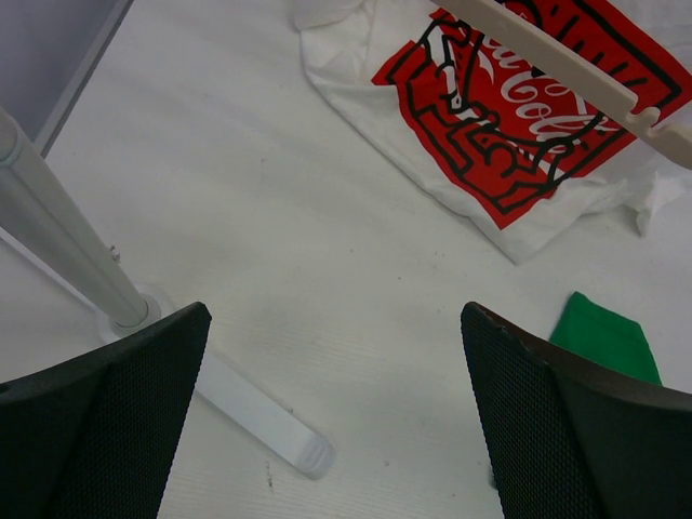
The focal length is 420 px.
Would the gripper have to move left or right to meet the green cloth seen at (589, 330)?

right

Along the gripper's pointing direction, would the green cloth lie beyond a 30 cm advance? Write 1 for yes and 0 for no.

0

